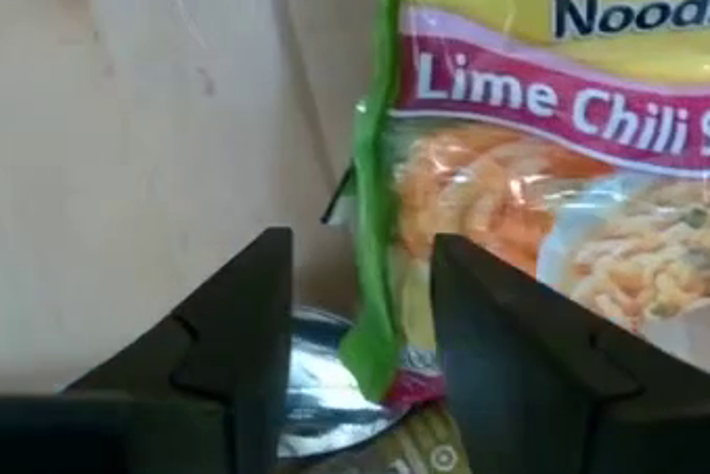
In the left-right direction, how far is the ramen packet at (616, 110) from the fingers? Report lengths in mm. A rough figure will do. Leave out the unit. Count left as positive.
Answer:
-48
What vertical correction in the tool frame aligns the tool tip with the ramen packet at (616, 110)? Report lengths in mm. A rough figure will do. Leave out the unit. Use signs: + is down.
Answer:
-18
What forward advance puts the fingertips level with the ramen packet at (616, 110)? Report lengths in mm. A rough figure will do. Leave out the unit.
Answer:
23
